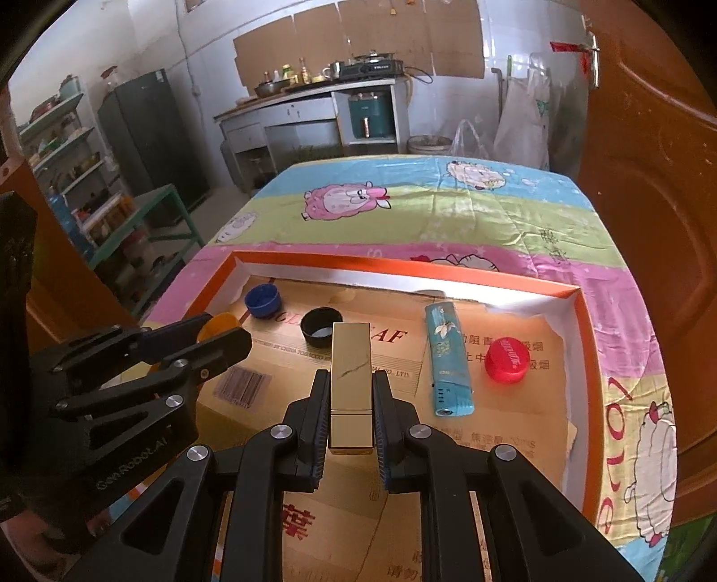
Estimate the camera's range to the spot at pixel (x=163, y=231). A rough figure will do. 2.0 meters
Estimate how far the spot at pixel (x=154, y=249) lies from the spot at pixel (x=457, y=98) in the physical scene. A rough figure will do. 2.3 meters
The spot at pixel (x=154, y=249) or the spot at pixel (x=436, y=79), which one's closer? The spot at pixel (x=436, y=79)
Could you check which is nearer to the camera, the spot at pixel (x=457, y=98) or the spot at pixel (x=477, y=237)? The spot at pixel (x=477, y=237)
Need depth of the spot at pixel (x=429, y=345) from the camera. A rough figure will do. 0.2 meters
